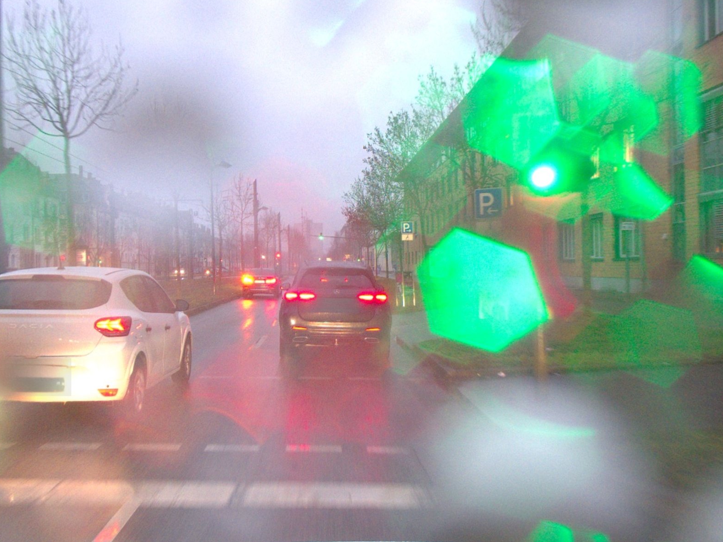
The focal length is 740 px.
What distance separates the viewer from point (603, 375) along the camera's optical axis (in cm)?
1028

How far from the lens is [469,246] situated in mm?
15405

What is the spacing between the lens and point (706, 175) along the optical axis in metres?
25.1

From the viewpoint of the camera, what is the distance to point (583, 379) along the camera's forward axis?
9929 mm

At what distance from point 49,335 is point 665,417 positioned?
19.2 ft

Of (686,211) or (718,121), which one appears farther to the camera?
(686,211)

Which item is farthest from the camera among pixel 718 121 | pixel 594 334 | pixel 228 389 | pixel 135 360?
pixel 718 121

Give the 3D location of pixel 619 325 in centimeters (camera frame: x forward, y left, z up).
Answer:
(1578, -542, -109)

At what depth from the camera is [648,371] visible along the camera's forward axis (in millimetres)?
10219

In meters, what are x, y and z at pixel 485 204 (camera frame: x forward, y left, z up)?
(15.39, -2.54, 1.30)

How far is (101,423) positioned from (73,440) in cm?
25

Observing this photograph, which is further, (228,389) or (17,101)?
(17,101)

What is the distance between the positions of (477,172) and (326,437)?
21.8 ft

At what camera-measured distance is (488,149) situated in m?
15.2

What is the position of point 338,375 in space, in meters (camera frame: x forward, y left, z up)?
(11.44, 0.36, -1.54)

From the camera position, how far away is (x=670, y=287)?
2588 cm

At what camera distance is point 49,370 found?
621 cm

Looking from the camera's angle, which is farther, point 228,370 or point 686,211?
point 686,211

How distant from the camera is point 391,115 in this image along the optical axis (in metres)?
30.8

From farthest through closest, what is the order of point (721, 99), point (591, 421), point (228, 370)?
point (721, 99), point (228, 370), point (591, 421)

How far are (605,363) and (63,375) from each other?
7500 millimetres

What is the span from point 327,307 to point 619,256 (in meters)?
24.1

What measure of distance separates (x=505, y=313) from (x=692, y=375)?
18.7ft
